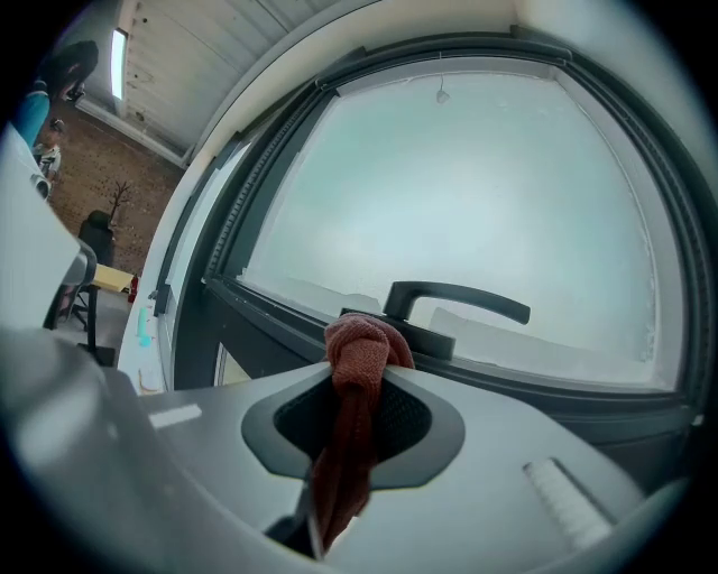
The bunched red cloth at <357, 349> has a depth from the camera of 7.1 cm.
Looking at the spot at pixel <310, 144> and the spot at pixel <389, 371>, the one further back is the spot at pixel <310, 144>.
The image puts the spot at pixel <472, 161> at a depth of 19.2 cm.
